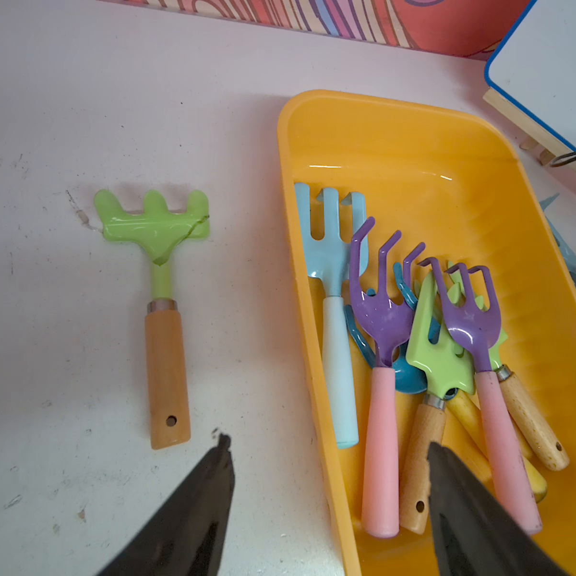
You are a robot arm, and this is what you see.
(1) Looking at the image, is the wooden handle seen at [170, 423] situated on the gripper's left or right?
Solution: left
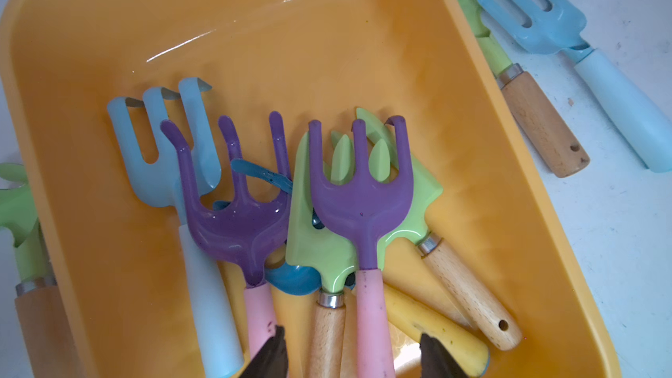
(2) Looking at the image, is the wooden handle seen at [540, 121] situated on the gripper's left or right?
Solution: right
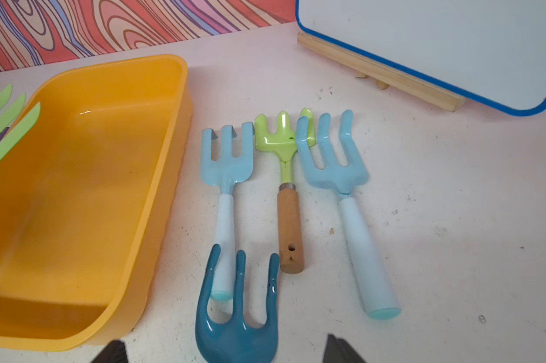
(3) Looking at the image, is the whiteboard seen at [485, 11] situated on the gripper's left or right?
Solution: right
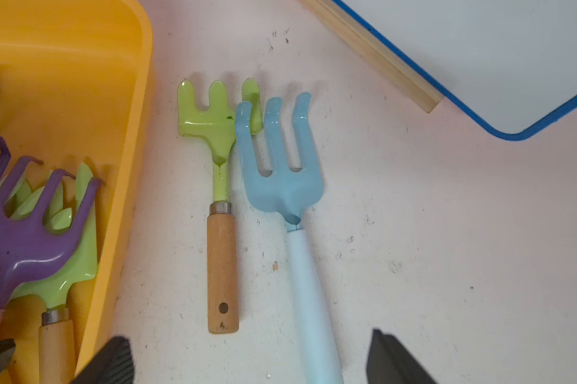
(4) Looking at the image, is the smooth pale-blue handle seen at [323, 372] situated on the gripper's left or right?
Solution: right
